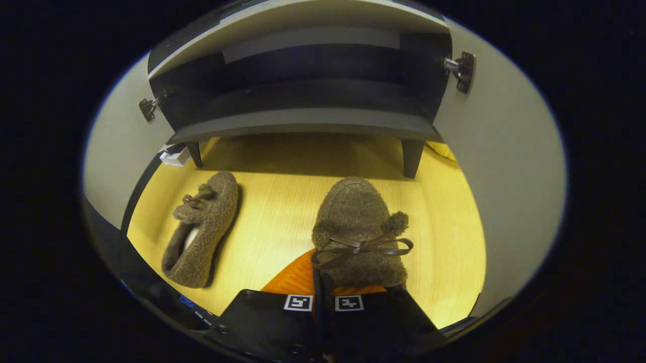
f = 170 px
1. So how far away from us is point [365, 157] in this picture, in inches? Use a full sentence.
Seen from the camera, point [365, 157] lies at a depth of 11.6 in.
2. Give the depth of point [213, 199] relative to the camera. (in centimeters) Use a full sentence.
Point [213, 199] has a depth from the camera of 18.3 cm.
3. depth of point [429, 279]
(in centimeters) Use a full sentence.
Seen from the camera, point [429, 279] lies at a depth of 14.8 cm.
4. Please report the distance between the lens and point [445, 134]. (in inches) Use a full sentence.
Looking through the camera, point [445, 134] is about 5.3 in away.
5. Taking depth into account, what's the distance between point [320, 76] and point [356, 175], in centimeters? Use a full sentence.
The real-world distance between point [320, 76] and point [356, 175] is approximately 25.6 cm.
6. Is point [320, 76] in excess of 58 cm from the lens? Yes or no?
no
